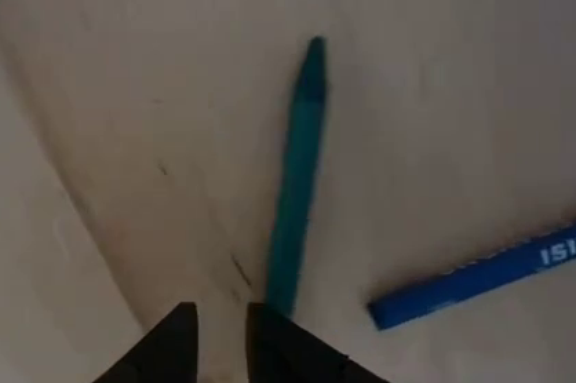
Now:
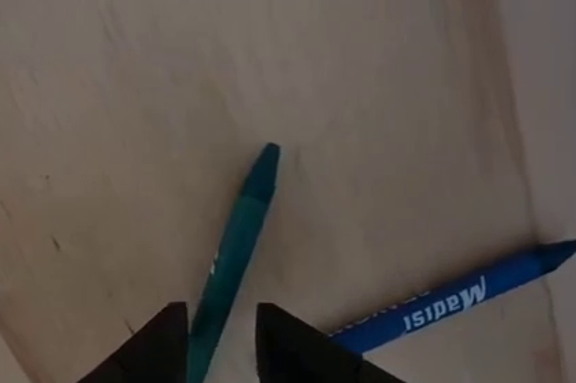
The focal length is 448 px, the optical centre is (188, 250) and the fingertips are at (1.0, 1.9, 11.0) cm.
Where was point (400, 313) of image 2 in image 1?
[536, 247]
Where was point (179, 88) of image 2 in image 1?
out of view
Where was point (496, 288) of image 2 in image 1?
out of view
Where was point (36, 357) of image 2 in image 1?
[140, 293]
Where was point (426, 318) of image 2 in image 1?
[569, 252]
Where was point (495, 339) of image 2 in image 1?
out of view
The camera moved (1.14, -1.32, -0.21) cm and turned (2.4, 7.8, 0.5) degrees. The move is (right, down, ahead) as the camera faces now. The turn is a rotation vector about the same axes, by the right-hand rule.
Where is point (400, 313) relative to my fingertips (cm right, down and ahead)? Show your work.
In image 1: (536, 247)
Lens distortion: small
Without the rotation = (536, 247) rotated by (-2.4, -7.8, -0.5) degrees = (447, 263)
Shift in y = 263 - 313 = -50 px
Pixels from centre = 263 - 250 = 13 px
Depth = (focal length * move down - pixels from centre * move ahead) / shift = (448 * (-1.32) - 13 * (-0.21)) / (-50) = (-591.36 - (-2.73)) / (-50) = -588.63 / (-50) = 11.8 cm
Right of the camera = (x - centre x) * depth / focal length = (400 - 188) * 11.8 / 448 = 5.6 cm
Down from the camera = (y - centre y) * depth / focal length = (313 - 250) * 11.8 / 448 = 1.7 cm
From the fingertips = (right, down, depth) - fingertips = (5.6, 1.7, 11.8) - (1.0, 1.9, 11.0) = (4.6, -0.2, 0.8) cm
Between the fingers? maybe
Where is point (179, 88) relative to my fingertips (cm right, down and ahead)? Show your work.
In image 1: out of view, so can't triangulate
Depth: about 10.2 cm
Right of the camera = (x - centre x) * depth / focal length = (179 - 188) * 10.2 / 448 = -0.2 cm
Down from the camera = (y - centre y) * depth / focal length = (88 - 250) * 10.2 / 448 = -3.7 cm
From the fingertips = (right, down, depth) - fingertips = (-0.2, -3.7, 10.2) - (1.0, 1.9, 11.0) = (-1.2, -5.6, -0.8) cm
Between the fingers? no
